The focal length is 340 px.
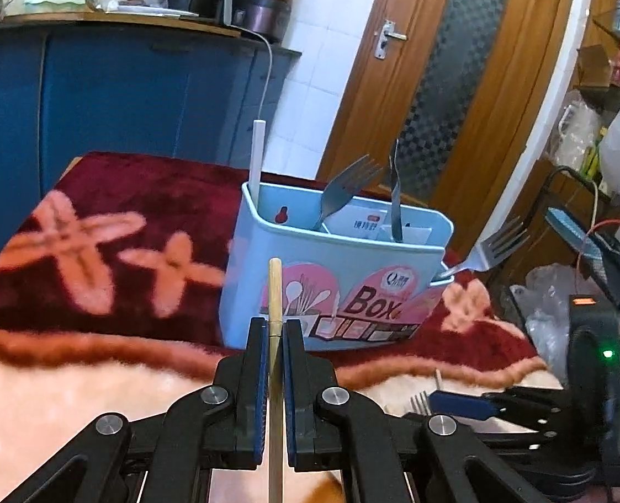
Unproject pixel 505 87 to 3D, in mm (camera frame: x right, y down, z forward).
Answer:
(879, -698, 1191)

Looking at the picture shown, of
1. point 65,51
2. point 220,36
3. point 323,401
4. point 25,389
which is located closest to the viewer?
point 323,401

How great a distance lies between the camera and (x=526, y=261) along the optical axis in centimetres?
80.9

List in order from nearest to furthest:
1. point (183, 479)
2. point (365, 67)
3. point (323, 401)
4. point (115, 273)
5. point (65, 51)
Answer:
1. point (183, 479)
2. point (323, 401)
3. point (115, 273)
4. point (65, 51)
5. point (365, 67)

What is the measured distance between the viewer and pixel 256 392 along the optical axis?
3.23 inches

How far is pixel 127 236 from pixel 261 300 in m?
0.166

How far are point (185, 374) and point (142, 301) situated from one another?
0.243 feet

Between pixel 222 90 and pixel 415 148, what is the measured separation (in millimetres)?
869

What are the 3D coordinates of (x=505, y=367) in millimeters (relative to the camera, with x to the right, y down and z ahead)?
(218, 127, 317)

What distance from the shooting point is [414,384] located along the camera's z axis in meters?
0.265

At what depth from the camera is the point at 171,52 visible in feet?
2.297

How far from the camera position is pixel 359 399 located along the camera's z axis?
0.080m

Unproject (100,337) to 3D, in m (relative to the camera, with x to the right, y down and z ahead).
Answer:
(-0.143, 0.062, 0.198)

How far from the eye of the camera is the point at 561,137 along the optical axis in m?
1.009

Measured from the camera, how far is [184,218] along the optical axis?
13.79 inches

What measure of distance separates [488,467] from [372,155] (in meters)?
1.520

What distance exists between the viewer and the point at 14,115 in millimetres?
387

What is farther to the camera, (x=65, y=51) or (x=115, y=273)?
(x=65, y=51)

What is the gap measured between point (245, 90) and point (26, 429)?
4.171 ft

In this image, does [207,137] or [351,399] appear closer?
[351,399]

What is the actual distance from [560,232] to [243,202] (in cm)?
58.7

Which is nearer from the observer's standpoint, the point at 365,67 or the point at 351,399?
the point at 351,399

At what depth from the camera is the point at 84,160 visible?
37.2 cm
